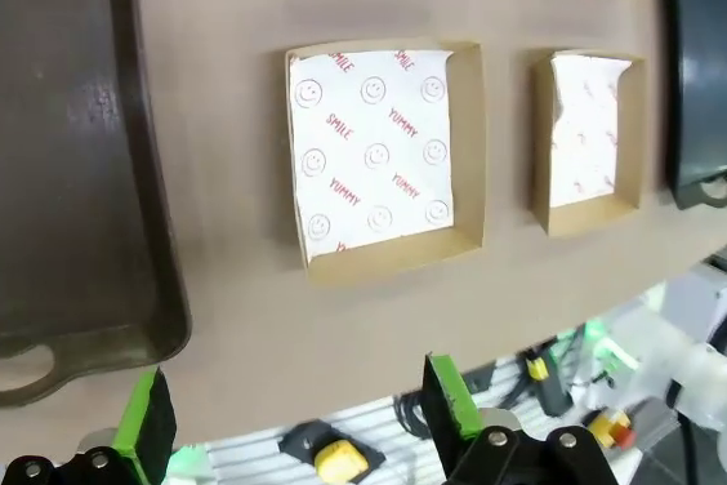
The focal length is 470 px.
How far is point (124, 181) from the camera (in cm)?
26.5
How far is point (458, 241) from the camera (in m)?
0.328
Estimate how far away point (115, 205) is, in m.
0.268
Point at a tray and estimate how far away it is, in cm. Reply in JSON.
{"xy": [38, 236], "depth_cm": 25.8}
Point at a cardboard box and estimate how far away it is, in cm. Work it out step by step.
Pixel: (375, 261)
Edge pixels: (382, 41), (395, 272)
Span in the image = sqrt((395 - 382)^2 + (272 - 41)^2) = 231 px
Actual span: about 15.3 cm
Depth = focal length * actual span / span in the image = 470 * 15.3 / 231 = 31.1 cm
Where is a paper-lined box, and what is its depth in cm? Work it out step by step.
Pixel: (387, 114)
Edge pixels: (382, 40), (396, 272)
Span in the image = sqrt((396 - 382)^2 + (272 - 40)^2) = 232 px
Actual span: about 15.3 cm
Depth = focal length * actual span / span in the image = 470 * 15.3 / 232 = 31.0 cm
